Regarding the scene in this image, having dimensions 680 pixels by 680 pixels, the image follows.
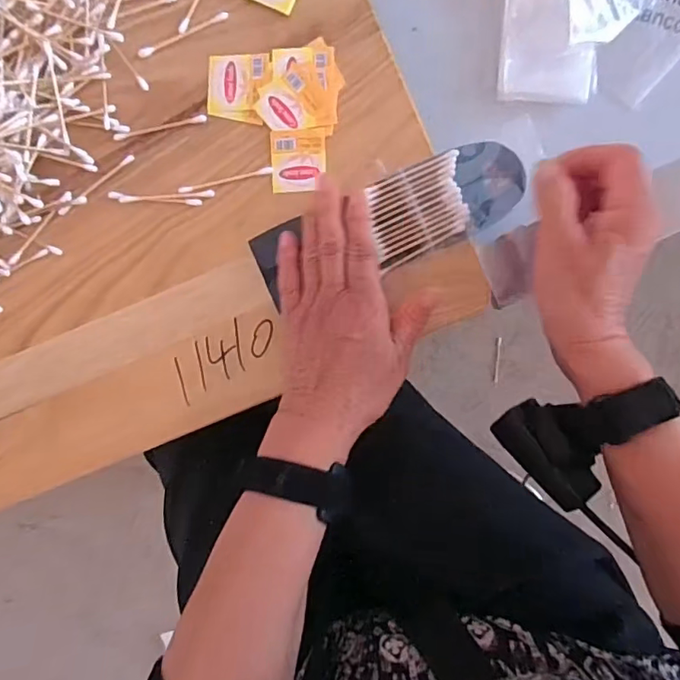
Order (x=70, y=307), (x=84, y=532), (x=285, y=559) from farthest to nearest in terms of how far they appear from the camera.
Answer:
(x=84, y=532)
(x=70, y=307)
(x=285, y=559)

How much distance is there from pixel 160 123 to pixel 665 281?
77.2cm

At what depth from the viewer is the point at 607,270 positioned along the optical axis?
0.292 metres

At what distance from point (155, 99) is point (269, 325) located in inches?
7.33

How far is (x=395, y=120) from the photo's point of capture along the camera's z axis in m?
0.375

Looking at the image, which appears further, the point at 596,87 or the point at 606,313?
the point at 596,87

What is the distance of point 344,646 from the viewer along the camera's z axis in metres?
0.349

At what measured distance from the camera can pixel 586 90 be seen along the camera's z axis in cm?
40.5

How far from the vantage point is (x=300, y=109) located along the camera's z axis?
378 mm

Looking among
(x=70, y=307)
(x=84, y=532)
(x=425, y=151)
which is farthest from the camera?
(x=84, y=532)

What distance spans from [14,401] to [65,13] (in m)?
0.293

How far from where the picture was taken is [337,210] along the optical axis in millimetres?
354

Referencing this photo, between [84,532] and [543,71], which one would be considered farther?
[84,532]

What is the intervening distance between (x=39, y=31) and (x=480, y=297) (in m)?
0.367

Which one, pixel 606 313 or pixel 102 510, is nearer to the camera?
pixel 606 313

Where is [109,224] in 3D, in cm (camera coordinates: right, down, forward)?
(-17.2, -8.7, 40.0)

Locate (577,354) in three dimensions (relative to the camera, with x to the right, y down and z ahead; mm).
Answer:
(137, 9, 308)

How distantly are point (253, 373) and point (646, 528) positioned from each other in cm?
26.4

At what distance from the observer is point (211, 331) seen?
0.395 m

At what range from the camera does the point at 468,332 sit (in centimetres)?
88.0

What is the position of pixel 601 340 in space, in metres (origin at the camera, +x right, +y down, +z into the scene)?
(0.148, 0.000, 0.302)

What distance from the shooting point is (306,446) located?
324mm

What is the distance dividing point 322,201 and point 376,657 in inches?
11.33
